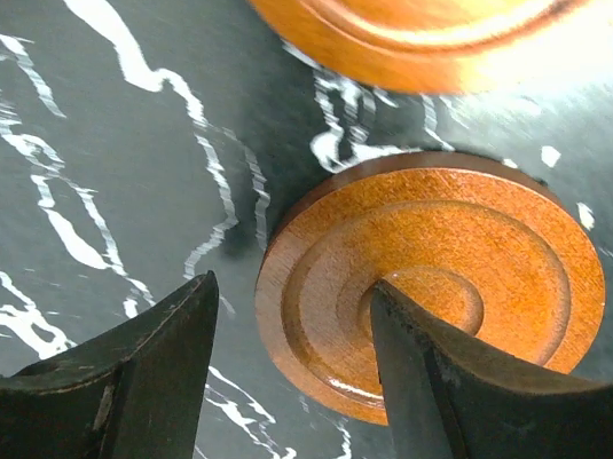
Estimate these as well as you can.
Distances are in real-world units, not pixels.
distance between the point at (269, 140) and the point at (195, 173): 2.7cm
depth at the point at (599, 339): 15.7cm
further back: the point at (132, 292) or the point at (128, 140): the point at (132, 292)
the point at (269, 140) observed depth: 13.3cm
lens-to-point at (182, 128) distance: 13.4cm
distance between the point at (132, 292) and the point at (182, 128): 7.1cm
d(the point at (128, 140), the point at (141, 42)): 3.0cm
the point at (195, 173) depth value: 14.1cm
